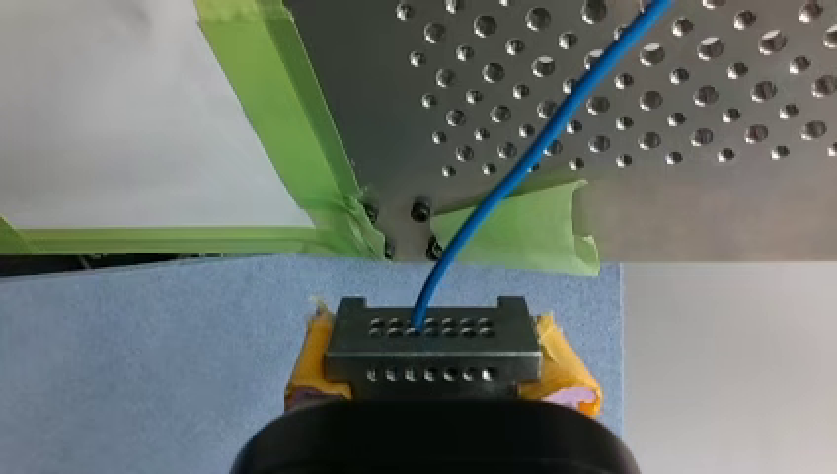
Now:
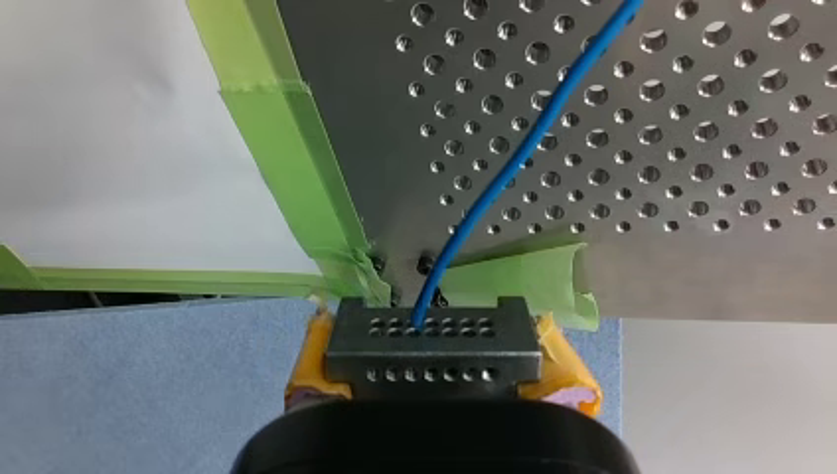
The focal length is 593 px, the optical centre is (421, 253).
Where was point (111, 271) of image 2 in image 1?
[99, 230]
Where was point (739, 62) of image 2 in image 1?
out of view
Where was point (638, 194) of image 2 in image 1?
[639, 123]
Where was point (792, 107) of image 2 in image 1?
[801, 18]
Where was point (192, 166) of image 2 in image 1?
[175, 111]
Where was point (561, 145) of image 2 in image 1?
[559, 71]
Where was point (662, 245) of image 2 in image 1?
[664, 180]
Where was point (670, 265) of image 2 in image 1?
[673, 202]
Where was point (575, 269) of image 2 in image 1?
[574, 210]
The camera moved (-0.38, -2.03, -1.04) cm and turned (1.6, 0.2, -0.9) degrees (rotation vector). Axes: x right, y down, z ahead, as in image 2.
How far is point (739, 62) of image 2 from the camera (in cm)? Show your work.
In image 1: out of view, so can't triangulate
Depth ≈ 21.2 cm
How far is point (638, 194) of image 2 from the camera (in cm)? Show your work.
In image 1: (639, 123)
Lens distortion: small
Corrected for the turn = (639, 123) rotated by (-1.6, -0.2, 0.9) degrees = (637, 144)
Parallax in y = 144 − 194 = -50 px
Pixels from centre = 144 − 253 = -109 px
Depth = (focal length × move down − pixels from centre × move ahead) ÷ parallax = (593 × (-2.03) − (-109) × (-1.04)) ÷ (-50) = (-1203.79 − 113.36) ÷ (-50) = -1317.15 ÷ (-50) = 26.3 cm
